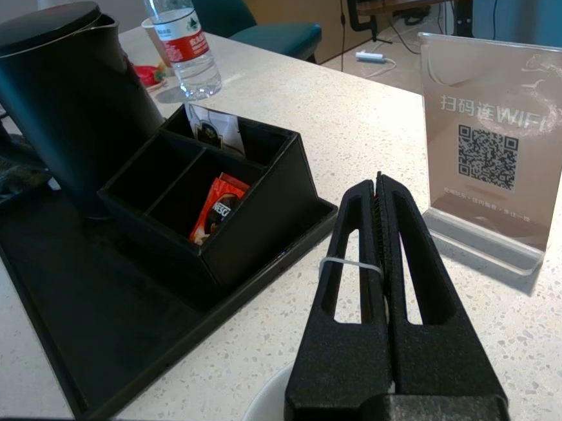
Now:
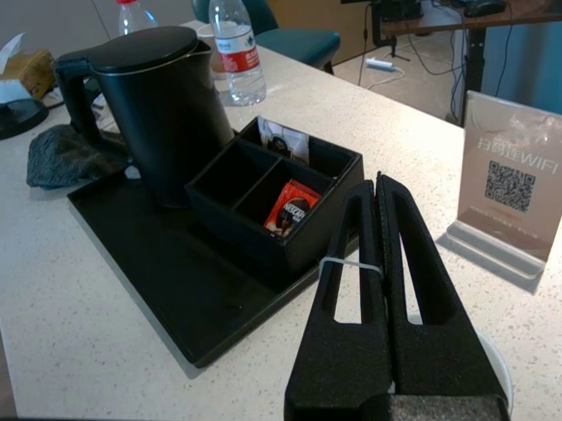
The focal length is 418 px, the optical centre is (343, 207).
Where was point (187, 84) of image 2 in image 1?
[90, 68]
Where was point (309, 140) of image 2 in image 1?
[239, 122]
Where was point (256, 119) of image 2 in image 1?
[184, 105]
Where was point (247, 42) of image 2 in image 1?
[190, 26]
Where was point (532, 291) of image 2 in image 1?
[528, 292]
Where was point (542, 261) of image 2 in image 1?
[540, 250]
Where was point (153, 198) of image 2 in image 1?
[78, 210]
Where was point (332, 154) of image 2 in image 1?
[267, 137]
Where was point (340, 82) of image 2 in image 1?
[304, 64]
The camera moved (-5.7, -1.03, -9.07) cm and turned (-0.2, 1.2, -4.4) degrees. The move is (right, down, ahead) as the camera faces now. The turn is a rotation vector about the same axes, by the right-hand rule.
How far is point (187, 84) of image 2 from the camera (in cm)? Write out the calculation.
Same point in image 1: (90, 68)
Lens distortion: small
Corrected for the turn = (90, 68) rotated by (0.2, -1.2, 4.4) degrees = (89, 45)
Parallax in x = 89 - 187 = -98 px
Pixels from centre = 89 - 343 = -254 px
Depth = (focal length * move right - pixels from centre * move ahead) / parallax = (418 * (-5.7) - (-254) * (-9.07)) / (-98) = (-2382.6 - 2303.78) / (-98) = -4686.38 / (-98) = 47.8 cm
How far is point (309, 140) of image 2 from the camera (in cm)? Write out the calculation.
Same point in image 1: (239, 122)
Lens distortion: small
Corrected for the turn = (239, 122) rotated by (0.2, -1.2, 4.4) degrees = (237, 112)
Parallax in x = 237 - 309 = -72 px
Pixels from centre = 237 - 343 = -106 px
Depth = (focal length * move right - pixels from centre * move ahead) / parallax = (418 * (-5.7) - (-106) * (-9.07)) / (-72) = (-2382.6 - 961.42) / (-72) = -3344.02 / (-72) = 46.4 cm
